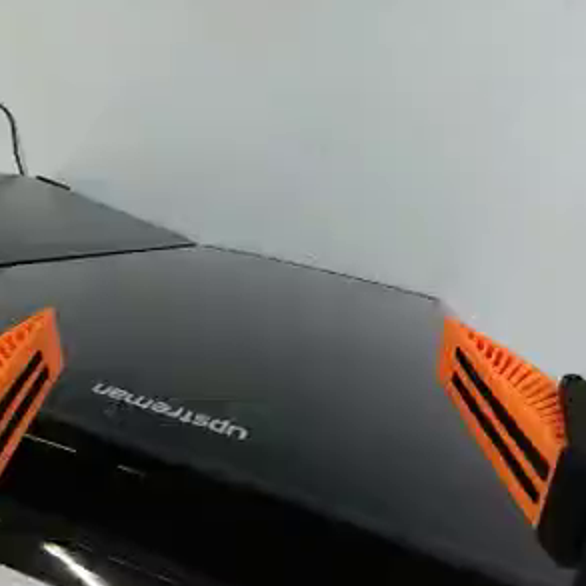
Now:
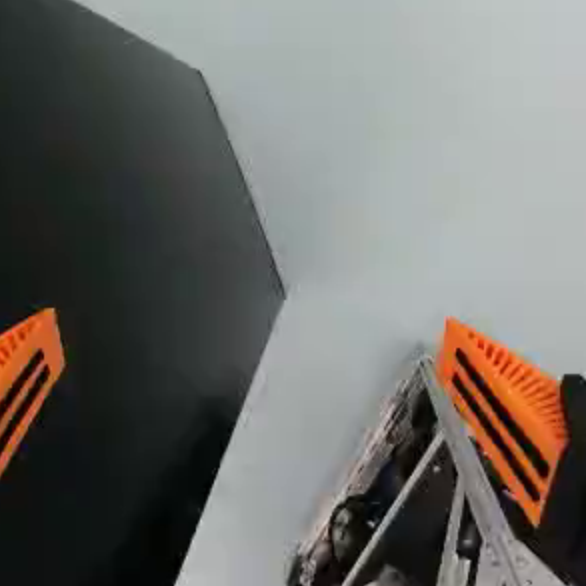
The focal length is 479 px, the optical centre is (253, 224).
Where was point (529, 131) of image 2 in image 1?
[530, 292]
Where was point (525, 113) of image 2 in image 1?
[524, 275]
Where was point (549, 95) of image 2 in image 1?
[545, 258]
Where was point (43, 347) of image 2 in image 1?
on the gripper
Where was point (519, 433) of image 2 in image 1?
on the gripper
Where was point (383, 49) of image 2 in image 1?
[381, 220]
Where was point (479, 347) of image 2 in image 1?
on the gripper
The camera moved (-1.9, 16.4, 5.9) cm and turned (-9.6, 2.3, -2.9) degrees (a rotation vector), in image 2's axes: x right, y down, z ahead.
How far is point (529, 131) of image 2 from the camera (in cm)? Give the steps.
In image 1: (530, 292)
Lens distortion: small
With the camera's turn undone = (530, 292) rotated by (9.6, -2.3, 2.9) degrees = (500, 224)
Shift in y = 224 − 131 = 93 px
Pixels from centre = 224 − 224 = 0 px
Depth = (focal length × move down − pixels from centre × move ahead) ÷ shift = (479 × 16.4 − 0 × 5.9) ÷ 93 = (7855.6 − 0) ÷ 93 = 7855.6 ÷ 93 = 84.5 cm
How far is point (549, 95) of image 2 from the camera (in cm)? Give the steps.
In image 1: (545, 258)
Lens distortion: small
With the camera's turn undone = (545, 258) rotated by (9.6, -2.3, 2.9) degrees = (519, 192)
Shift in y = 192 − 95 = 97 px
Pixels from centre = 192 − 224 = -32 px
Depth = (focal length × move down − pixels from centre × move ahead) ÷ shift = (479 × 16.4 − (-32) × 5.9) ÷ 97 = (7855.6 − (-188.8)) ÷ 97 = 8044.4 ÷ 97 = 82.9 cm
